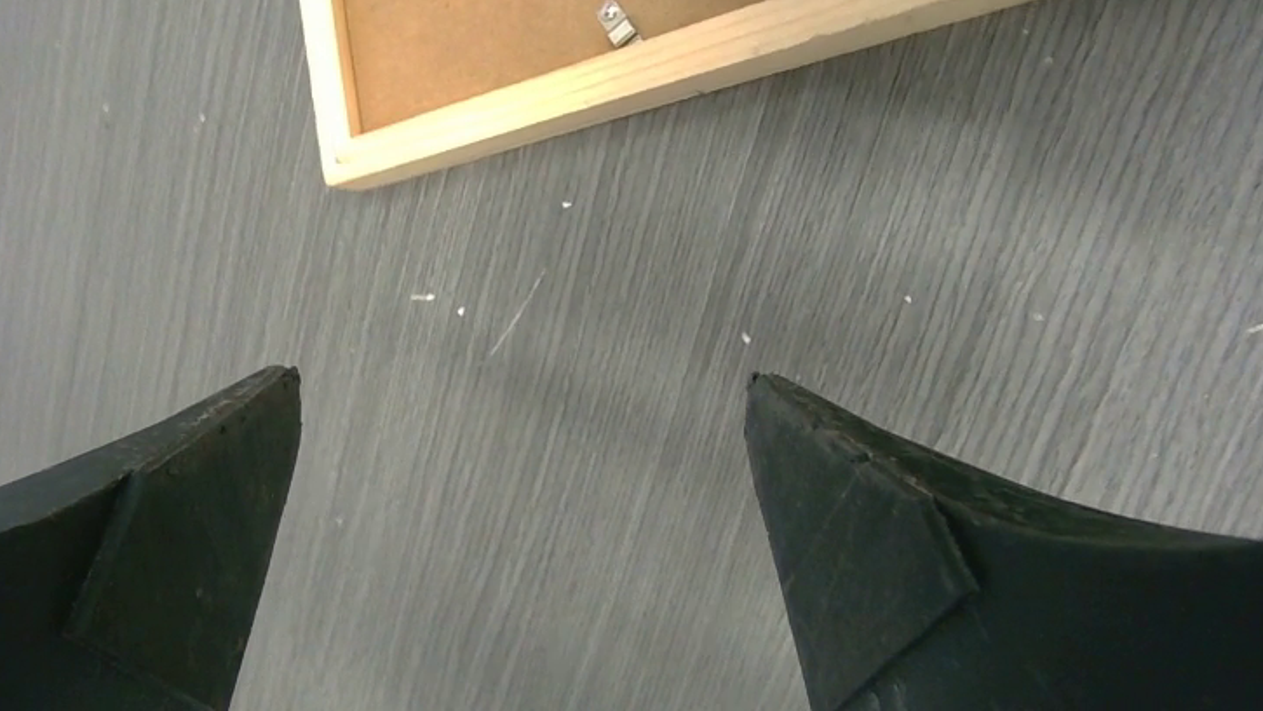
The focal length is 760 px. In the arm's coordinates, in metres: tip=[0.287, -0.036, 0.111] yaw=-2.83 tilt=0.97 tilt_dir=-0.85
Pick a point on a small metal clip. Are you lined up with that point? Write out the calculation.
Small metal clip: at (614, 21)
Going straight down, the gripper lands at: (686, 351)
Gap right in the image ≈ -0.019 m
Gap up in the image ≈ 0.103 m
Image right, in the arm's axes = (cos(yaw), sin(yaw)) = (cos(-2.83), sin(-2.83)) = (-0.952, -0.307)
Image up, in the arm's axes = (-sin(yaw), cos(yaw)) = (0.307, -0.952)
Move = gap right * image right + gap up * image up = -0.019 * (-0.952, -0.307) + 0.103 * (0.307, -0.952) = (0.050, -0.092) m
Goal = tip + move = (0.287, -0.036) + (0.050, -0.092) = (0.337, -0.128) m
Distance to move = sqrt(0.050^2 + (-0.092)^2) = 0.105 m
Lined up (within 0.02 m)? 0.105 >= 0.02, so no
